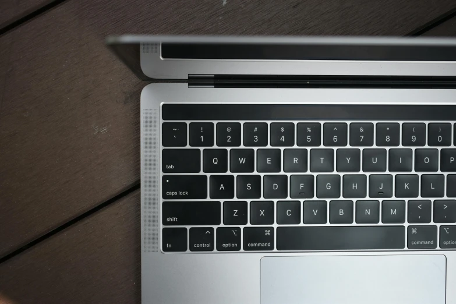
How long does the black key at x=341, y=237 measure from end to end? Roughly 9.2 centimeters.
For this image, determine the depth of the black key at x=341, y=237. About 28.7 centimeters.
